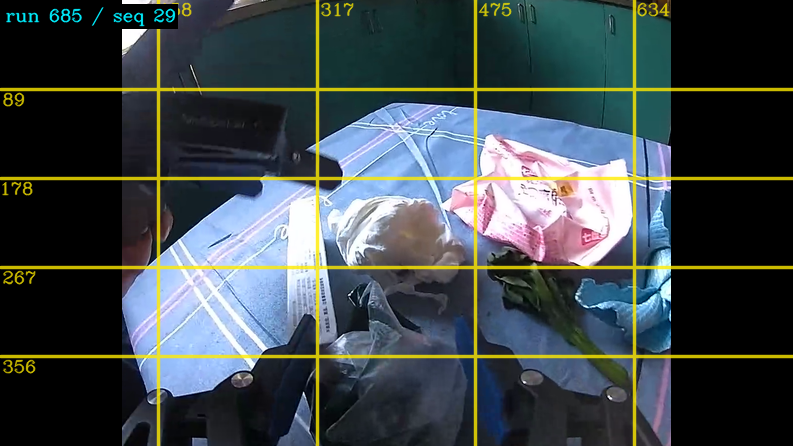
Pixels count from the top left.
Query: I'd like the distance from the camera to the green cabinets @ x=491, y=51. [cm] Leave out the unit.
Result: 144.2
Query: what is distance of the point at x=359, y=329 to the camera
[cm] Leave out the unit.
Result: 12.1
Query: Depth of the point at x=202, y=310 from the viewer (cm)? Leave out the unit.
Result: 19.7
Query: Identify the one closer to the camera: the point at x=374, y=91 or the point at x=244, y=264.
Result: point at x=244, y=264
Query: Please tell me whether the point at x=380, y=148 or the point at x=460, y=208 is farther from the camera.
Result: point at x=380, y=148
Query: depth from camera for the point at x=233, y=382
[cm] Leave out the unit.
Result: 6.8
